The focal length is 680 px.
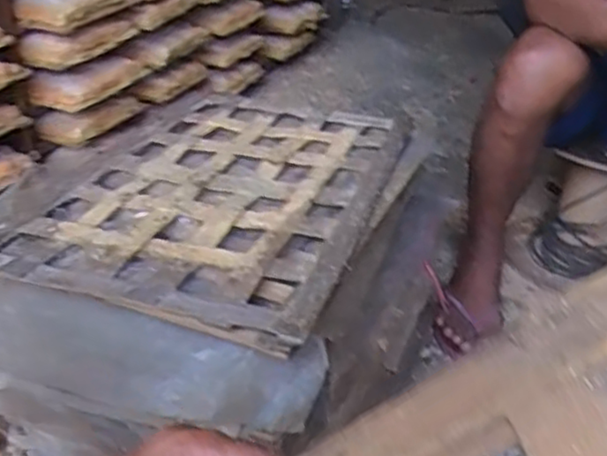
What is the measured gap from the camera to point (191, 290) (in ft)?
1.898

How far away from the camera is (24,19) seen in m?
1.139

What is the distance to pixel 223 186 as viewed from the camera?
767mm

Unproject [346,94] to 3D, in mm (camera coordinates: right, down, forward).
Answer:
(114, -357, 1833)

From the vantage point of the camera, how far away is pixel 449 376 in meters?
0.224

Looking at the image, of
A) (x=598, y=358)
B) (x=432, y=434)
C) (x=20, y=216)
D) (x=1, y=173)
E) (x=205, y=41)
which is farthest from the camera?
(x=205, y=41)

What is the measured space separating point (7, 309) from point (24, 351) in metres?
0.045

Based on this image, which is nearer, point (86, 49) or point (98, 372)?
point (98, 372)

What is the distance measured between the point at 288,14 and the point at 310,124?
93.3 centimetres

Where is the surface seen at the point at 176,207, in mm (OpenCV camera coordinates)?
(-131, -22, 704)

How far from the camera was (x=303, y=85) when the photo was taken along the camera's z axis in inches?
72.86

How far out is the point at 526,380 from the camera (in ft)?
0.678

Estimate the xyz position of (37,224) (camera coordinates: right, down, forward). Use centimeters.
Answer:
(-25.8, -0.4, 65.3)

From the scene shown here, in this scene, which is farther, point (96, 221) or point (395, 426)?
point (96, 221)

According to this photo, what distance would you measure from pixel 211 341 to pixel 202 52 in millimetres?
1076

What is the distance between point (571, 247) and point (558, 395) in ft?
3.597

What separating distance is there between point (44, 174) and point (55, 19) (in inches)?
20.53

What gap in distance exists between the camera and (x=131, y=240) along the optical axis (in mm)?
632

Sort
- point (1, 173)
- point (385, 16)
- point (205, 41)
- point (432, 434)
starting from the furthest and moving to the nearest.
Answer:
1. point (385, 16)
2. point (205, 41)
3. point (1, 173)
4. point (432, 434)

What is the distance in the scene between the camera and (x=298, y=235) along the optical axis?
66.4cm

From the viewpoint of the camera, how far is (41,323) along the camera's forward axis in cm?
60.8

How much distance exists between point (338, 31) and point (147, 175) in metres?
1.428
